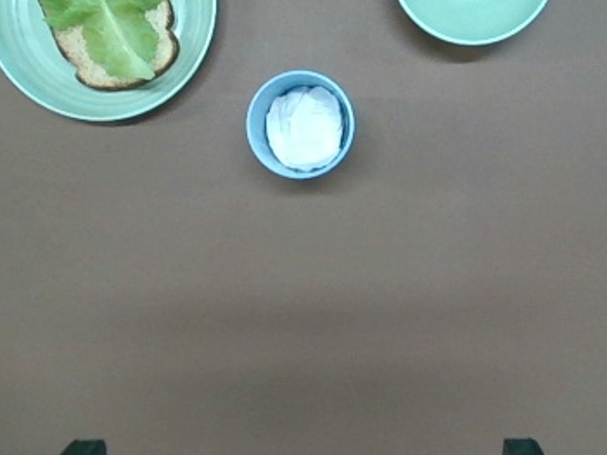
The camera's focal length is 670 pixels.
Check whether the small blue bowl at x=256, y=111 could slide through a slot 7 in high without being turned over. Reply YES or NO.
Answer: YES
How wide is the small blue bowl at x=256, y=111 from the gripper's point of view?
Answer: roughly 3.3 in
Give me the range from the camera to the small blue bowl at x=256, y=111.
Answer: 20.8 in or so.
